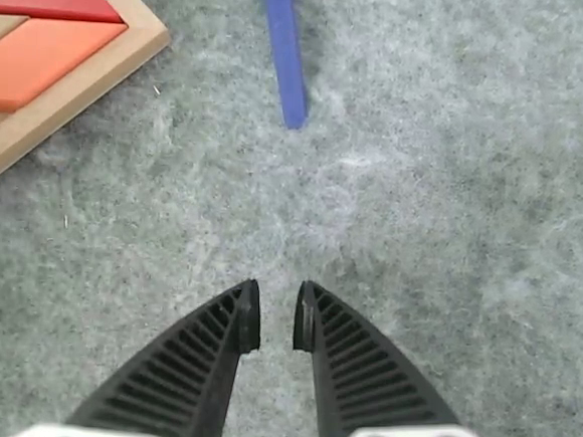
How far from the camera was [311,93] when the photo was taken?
179 mm

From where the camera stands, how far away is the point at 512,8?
192 millimetres

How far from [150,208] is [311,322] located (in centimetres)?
8.0

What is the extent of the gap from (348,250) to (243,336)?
64 mm

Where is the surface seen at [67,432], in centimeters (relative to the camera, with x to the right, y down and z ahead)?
(-3.6, 3.4, 7.3)

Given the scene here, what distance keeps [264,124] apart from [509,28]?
11.0 cm

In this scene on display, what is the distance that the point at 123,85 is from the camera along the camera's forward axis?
0.176 m

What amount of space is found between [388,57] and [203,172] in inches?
3.44

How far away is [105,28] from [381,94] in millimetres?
107

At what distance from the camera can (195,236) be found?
0.547ft

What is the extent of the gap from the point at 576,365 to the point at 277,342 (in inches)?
4.28

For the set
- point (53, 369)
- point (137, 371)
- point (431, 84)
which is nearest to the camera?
point (137, 371)

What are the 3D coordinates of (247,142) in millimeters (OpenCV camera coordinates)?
(-17, -29, 174)

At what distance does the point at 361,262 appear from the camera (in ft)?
0.549

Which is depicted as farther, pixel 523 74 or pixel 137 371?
pixel 523 74

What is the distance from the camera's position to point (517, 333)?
6.51 inches

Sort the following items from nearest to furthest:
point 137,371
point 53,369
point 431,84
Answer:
point 137,371, point 53,369, point 431,84

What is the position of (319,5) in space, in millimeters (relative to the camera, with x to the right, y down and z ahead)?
(11, -87, 187)

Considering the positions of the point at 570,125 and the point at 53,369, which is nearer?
the point at 53,369

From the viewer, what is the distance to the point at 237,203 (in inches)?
6.68

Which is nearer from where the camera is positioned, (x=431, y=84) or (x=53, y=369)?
(x=53, y=369)

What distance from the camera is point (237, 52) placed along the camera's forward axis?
0.593 ft

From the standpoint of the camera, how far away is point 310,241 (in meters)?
0.168
